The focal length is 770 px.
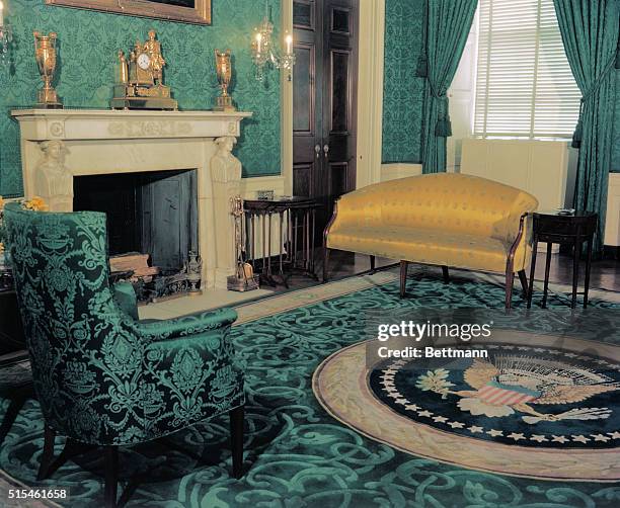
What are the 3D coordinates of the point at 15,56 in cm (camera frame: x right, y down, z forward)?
(-189, -127, 496)

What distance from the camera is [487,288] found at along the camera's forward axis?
640 centimetres

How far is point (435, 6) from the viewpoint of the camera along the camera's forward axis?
8477mm

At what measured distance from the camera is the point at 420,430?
137 inches

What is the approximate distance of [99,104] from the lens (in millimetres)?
5523

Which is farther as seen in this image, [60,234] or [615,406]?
[615,406]

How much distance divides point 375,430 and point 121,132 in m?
3.02

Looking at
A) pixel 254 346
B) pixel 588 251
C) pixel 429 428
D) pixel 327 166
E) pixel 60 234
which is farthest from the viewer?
pixel 327 166

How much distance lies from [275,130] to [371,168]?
5.46 ft

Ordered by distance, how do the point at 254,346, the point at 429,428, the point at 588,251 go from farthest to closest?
the point at 588,251
the point at 254,346
the point at 429,428

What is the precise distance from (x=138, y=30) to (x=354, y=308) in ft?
8.49

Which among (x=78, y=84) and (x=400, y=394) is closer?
(x=400, y=394)

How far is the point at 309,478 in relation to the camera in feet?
9.91

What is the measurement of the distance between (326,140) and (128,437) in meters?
5.80

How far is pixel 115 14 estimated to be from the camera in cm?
554

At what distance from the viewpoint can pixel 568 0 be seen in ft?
25.0

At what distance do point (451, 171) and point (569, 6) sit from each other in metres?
2.20

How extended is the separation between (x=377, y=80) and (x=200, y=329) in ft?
19.6

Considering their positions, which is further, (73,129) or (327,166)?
(327,166)

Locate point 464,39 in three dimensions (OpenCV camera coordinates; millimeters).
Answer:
(1674, -2322, 8391)

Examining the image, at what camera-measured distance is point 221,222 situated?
6332 mm

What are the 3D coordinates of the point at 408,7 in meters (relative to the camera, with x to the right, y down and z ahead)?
(1.09, -2.72, 8.52)

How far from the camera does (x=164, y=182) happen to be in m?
6.26
